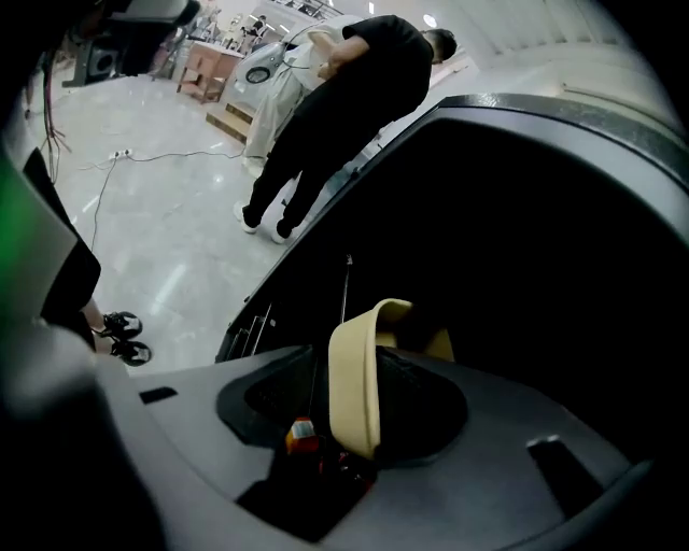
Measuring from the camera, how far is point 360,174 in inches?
5.36

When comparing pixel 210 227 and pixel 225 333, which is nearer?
pixel 225 333

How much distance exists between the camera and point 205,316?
0.658m

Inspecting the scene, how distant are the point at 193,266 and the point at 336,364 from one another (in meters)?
1.025

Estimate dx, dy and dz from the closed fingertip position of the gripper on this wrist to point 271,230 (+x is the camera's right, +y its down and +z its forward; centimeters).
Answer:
(-55.3, -37.0, 107.2)

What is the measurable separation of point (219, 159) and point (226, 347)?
153.0cm

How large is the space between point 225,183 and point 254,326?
1.297 m

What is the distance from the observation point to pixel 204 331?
627 mm

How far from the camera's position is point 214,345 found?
2.083ft

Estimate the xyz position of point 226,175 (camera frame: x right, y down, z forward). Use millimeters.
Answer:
(-978, -798, 1061)

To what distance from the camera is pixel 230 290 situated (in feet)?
2.648

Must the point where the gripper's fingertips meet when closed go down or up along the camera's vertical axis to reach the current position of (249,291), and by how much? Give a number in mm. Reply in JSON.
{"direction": "down", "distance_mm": 63}

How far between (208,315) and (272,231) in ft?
2.467

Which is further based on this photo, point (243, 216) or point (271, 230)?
point (271, 230)

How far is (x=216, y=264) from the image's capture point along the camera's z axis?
2.629ft

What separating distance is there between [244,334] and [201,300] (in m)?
0.390

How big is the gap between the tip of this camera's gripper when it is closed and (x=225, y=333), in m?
0.884

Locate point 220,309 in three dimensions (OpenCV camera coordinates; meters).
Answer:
(-0.656, 0.200, 0.727)

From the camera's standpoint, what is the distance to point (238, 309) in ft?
2.615

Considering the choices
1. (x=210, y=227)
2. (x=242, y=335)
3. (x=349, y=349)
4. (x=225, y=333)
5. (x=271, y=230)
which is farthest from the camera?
(x=271, y=230)

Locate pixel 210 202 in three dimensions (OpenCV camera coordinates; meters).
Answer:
(-0.931, -0.481, 0.893)

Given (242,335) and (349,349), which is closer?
(349,349)

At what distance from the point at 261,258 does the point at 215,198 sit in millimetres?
583

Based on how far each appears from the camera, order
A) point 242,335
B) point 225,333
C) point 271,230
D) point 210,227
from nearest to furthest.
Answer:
point 242,335, point 225,333, point 210,227, point 271,230

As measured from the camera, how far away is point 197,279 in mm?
697

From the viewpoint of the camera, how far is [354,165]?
3.447 feet
